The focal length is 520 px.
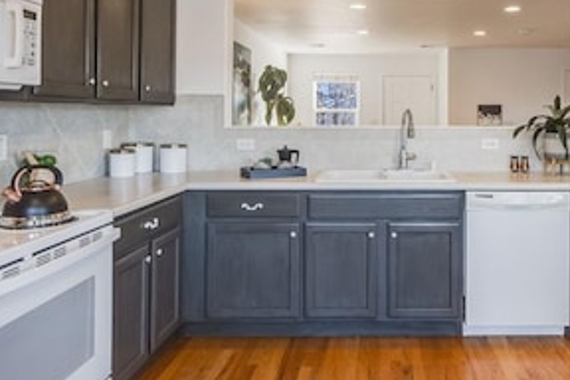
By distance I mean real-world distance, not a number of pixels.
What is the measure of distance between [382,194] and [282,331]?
0.98 meters

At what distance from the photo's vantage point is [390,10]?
16.6 feet

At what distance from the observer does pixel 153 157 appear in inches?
141

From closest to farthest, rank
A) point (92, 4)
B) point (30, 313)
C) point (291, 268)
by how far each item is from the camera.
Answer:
point (30, 313)
point (92, 4)
point (291, 268)

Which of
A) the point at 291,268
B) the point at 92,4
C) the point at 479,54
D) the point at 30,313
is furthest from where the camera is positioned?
the point at 479,54

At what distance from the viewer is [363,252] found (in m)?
2.97

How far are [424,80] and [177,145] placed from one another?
5.83 metres

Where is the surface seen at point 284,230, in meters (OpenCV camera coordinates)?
(0.02, 0.21, 3.02)

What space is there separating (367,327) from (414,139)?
124cm

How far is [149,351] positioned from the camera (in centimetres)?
274

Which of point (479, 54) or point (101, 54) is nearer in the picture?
point (101, 54)

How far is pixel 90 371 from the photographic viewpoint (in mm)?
2153

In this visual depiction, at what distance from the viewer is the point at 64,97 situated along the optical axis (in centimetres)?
245

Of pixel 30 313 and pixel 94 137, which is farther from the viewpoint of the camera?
pixel 94 137

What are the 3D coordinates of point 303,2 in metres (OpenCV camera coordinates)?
(0.20, -1.82, 4.92)

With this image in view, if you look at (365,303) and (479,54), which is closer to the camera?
(365,303)

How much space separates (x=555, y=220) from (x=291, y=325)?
5.26 ft

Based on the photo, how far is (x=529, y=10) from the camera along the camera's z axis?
4.74 m

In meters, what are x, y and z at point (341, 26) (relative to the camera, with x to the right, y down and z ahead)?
(0.70, -1.99, 6.11)

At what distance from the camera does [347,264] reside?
300cm

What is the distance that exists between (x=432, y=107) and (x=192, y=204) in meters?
6.13

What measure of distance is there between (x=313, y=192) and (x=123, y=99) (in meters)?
1.13

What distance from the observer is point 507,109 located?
24.6 ft
